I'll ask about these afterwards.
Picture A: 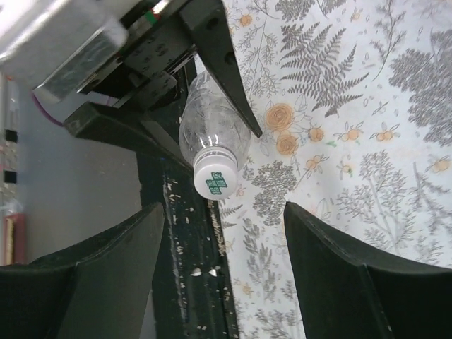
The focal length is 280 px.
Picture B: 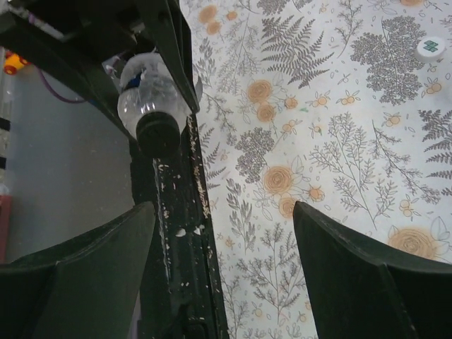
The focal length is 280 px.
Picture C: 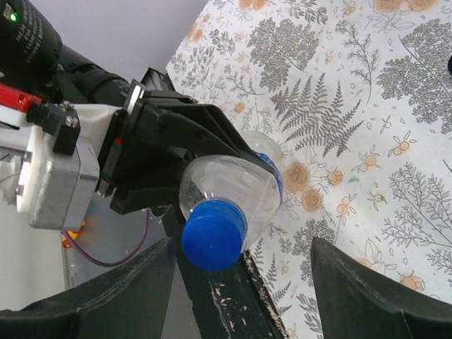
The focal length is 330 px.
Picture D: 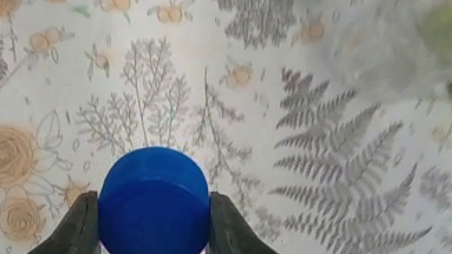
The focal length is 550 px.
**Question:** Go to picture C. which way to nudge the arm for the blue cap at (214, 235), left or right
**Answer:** Hmm, left.

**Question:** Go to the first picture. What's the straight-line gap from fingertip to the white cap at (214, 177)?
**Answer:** Approximately 3.6 centimeters.

